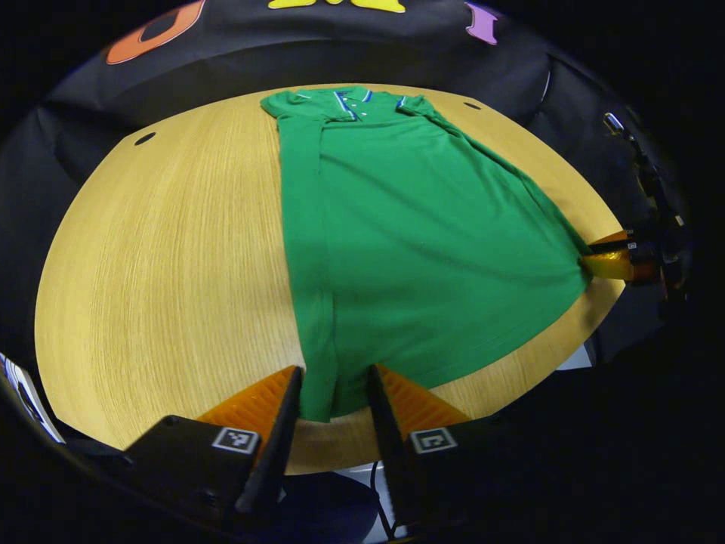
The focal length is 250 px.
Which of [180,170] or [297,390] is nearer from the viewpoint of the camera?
[297,390]

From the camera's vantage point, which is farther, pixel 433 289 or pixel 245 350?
pixel 433 289

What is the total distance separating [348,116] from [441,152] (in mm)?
138

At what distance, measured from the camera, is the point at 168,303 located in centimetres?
13.3

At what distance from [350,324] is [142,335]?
0.516 ft

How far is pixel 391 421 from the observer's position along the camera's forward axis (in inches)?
3.25

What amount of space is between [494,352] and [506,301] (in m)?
0.046

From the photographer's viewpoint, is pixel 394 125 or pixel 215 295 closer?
pixel 215 295

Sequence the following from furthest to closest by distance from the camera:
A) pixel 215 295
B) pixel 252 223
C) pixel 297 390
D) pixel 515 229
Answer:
pixel 515 229
pixel 252 223
pixel 215 295
pixel 297 390

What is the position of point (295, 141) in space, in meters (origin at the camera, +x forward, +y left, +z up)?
(0.231, 0.072, 0.170)

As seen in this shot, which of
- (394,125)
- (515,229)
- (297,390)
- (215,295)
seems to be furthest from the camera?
(394,125)

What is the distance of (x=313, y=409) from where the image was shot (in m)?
0.117

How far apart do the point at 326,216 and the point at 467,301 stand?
127 millimetres

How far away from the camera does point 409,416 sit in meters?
0.085

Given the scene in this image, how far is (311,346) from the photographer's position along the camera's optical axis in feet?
0.441

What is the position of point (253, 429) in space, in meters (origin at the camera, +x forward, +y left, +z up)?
(0.069, 0.041, -0.071)

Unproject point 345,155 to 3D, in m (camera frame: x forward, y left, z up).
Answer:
(0.225, 0.015, 0.138)

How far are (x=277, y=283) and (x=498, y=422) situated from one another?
0.152 m

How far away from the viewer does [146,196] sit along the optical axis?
184 millimetres

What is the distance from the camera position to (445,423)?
78mm

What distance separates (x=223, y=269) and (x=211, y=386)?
0.305ft

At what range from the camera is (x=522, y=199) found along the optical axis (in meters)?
0.226

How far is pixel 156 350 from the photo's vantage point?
114 mm
